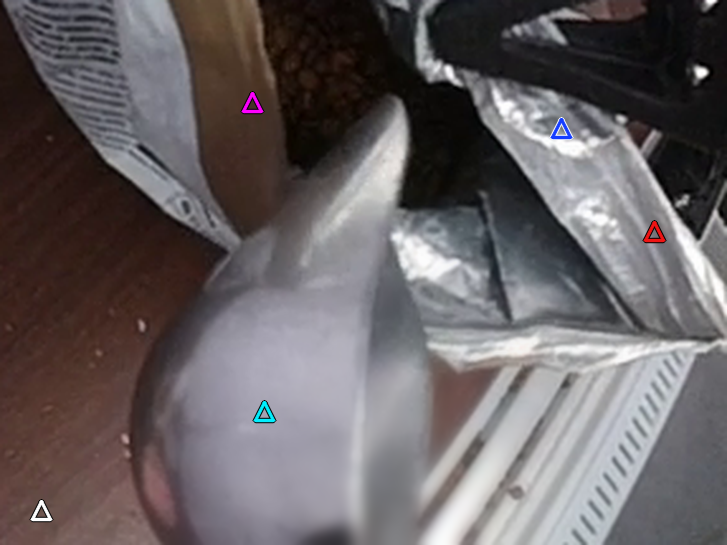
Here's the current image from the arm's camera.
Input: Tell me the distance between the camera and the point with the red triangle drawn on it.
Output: Around 22.3 centimetres.
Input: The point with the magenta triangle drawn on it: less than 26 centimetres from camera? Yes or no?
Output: Yes.
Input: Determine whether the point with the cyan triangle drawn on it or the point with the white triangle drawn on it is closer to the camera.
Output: Looks like the point with the cyan triangle drawn on it.
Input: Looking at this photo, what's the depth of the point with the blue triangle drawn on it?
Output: The point with the blue triangle drawn on it sits about 21.5 centimetres away.
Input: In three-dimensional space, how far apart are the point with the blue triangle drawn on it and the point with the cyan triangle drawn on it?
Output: About 14.3 centimetres.
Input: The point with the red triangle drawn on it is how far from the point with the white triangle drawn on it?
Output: It comes to 26.0 centimetres.
